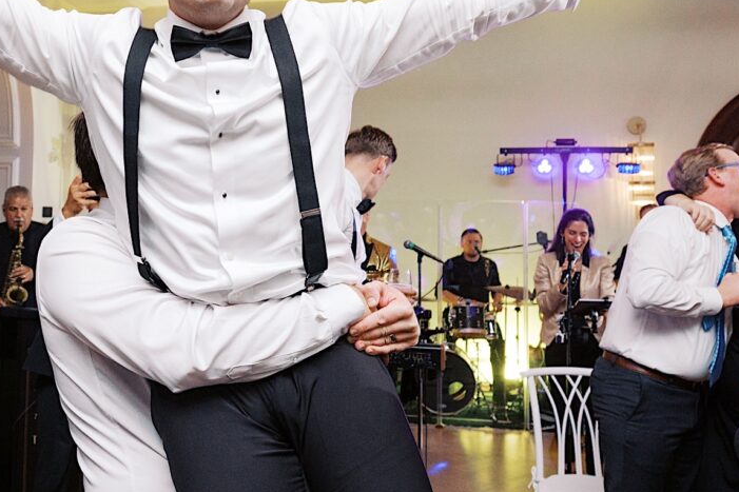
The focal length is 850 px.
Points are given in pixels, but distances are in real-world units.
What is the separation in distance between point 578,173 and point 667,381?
536cm

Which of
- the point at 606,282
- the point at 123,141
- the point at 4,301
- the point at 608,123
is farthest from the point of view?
the point at 608,123

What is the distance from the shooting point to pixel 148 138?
1.43 m

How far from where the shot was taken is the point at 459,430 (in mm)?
7003

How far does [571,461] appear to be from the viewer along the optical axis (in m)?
5.30

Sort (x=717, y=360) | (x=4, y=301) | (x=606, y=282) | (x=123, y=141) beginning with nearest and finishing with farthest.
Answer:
(x=123, y=141), (x=717, y=360), (x=4, y=301), (x=606, y=282)

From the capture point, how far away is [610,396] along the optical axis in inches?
119

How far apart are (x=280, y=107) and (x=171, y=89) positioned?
192 millimetres

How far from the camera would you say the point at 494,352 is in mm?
7019

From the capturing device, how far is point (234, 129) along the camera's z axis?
142 cm

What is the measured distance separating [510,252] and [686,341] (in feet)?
17.5

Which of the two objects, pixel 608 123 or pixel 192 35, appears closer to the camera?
pixel 192 35

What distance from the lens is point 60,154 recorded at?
679 centimetres

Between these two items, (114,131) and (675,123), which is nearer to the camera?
(114,131)

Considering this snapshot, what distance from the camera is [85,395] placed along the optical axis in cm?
152

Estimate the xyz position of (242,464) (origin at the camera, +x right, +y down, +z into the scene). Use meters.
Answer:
(-0.21, 0.34, 1.37)

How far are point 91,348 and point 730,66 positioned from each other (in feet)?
25.2

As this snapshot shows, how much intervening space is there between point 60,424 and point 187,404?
2.38 metres

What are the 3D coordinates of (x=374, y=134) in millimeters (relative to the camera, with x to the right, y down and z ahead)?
(12, -444, 3332)

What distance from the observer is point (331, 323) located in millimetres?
1397

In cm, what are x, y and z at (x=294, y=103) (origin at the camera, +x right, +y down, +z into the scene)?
(-13, -24, 141)

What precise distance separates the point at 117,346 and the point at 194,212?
253 millimetres

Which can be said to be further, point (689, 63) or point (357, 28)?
point (689, 63)
